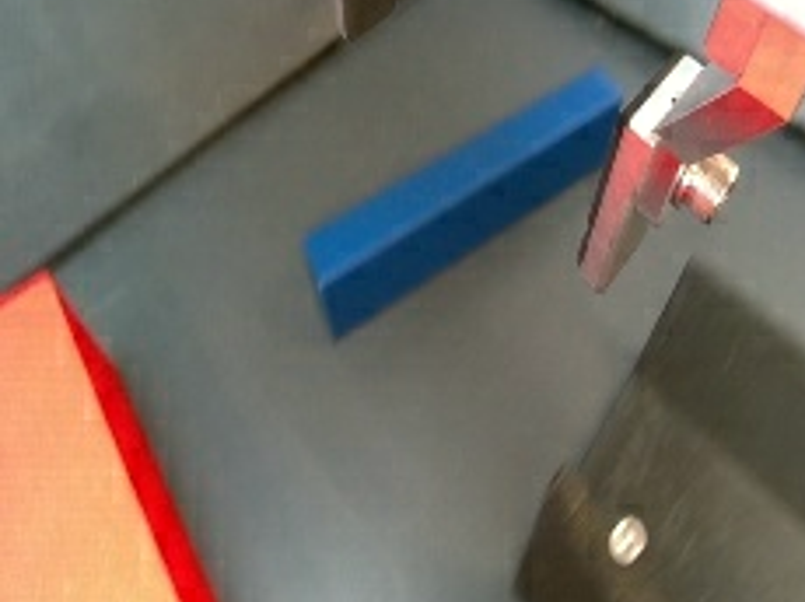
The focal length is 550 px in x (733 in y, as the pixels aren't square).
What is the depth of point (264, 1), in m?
0.287
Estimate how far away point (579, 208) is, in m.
0.261
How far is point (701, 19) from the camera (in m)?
0.299
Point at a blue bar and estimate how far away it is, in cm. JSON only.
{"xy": [456, 215], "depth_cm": 22.7}
